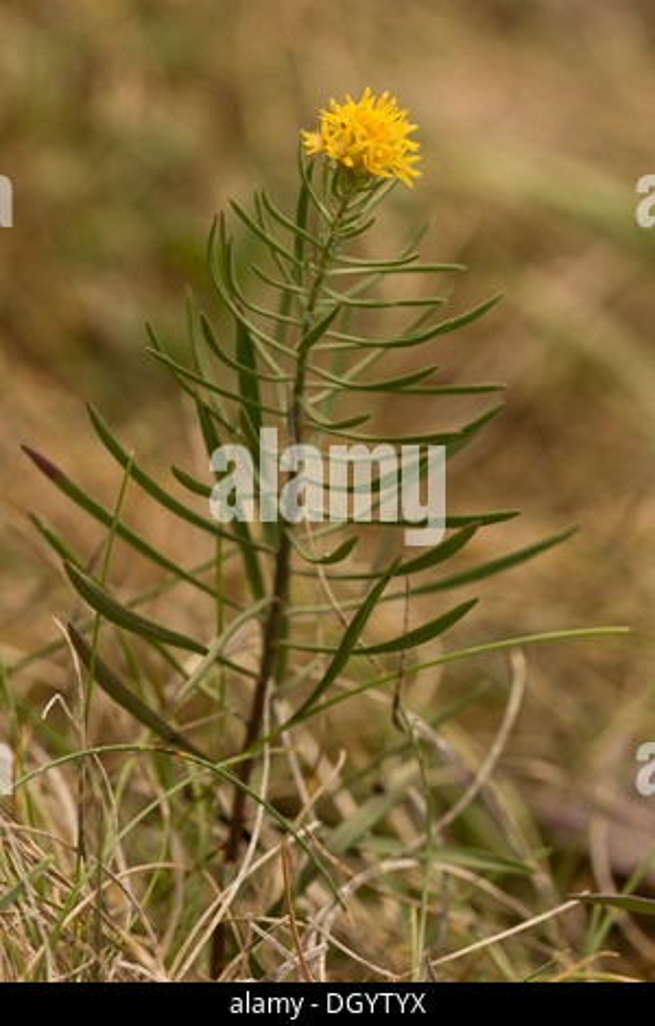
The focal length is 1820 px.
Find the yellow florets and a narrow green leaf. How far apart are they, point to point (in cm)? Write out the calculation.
Yellow florets: at (367, 138), depth: about 24.3 cm
Narrow green leaf: at (110, 518), depth: about 27.3 cm
Difference across the image: about 6.3 cm
Depth difference = 27.3 - 24.3 = 3.0 cm
Straight-line distance = sqrt(difference across the image^2 + depth difference^2) = sqrt(6.3^2 + 3.0^2) = 7.0 cm
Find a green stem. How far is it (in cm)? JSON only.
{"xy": [278, 557], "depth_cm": 27.9}
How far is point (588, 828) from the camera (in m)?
0.358
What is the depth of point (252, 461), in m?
0.278
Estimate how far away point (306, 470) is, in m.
0.279
